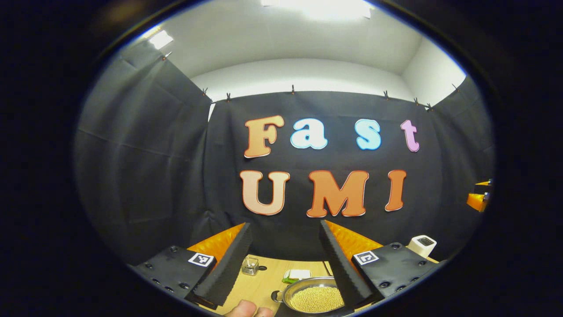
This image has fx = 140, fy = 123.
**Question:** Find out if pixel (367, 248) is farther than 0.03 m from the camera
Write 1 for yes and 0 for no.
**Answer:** 1

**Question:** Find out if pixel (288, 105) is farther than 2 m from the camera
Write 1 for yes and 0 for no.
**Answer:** 0

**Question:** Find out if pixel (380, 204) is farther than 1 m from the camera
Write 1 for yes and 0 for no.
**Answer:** 0

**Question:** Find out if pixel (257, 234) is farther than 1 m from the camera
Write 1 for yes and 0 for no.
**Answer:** 0

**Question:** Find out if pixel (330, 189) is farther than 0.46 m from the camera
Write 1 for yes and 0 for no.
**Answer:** 1

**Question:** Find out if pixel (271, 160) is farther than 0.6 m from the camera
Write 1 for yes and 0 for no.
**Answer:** 1

